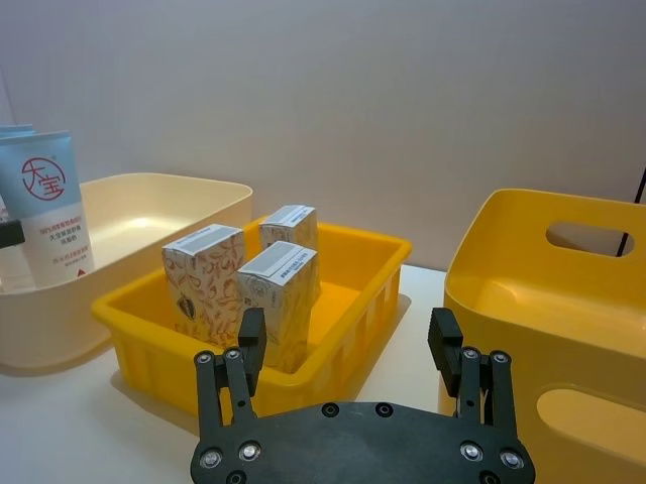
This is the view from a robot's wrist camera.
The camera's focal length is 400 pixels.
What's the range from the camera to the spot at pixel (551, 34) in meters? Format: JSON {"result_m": 0.383}
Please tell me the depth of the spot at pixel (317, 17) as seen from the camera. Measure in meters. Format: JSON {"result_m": 0.458}
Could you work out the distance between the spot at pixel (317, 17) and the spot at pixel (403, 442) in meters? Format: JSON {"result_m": 0.473}
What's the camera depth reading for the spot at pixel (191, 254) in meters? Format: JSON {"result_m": 0.294}
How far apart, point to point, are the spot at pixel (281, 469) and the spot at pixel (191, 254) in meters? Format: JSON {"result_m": 0.217}
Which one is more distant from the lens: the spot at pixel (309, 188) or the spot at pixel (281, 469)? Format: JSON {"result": "spot at pixel (309, 188)"}
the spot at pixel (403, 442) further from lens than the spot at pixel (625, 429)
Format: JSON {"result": false}
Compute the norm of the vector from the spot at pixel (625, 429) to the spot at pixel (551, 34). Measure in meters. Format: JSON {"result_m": 0.354}
